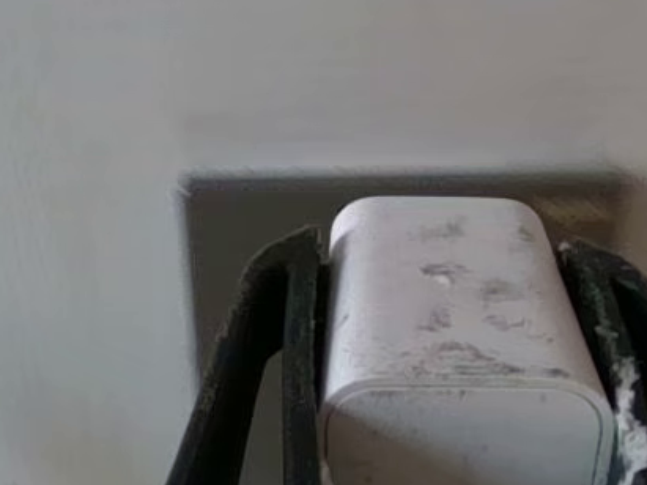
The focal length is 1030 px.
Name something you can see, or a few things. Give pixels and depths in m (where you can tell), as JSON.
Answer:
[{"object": "adapter", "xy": [449, 432]}, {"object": "wall socket", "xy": [229, 225], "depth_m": 0.202}]

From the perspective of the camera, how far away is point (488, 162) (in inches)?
7.99

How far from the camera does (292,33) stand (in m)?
0.193

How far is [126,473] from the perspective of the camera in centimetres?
23.2

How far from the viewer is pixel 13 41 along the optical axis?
0.194 m

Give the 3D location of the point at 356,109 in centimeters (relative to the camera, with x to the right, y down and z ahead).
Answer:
(0.6, -2.5, 19.8)

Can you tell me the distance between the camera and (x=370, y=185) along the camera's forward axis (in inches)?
8.30

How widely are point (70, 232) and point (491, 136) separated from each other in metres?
0.086

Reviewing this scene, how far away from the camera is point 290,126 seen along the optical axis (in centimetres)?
20.0

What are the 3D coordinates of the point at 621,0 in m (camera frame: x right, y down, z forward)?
(0.055, -0.044, 0.191)

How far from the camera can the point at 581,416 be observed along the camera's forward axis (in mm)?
91

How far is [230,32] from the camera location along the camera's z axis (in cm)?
19.3

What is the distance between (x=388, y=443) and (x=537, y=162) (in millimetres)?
121
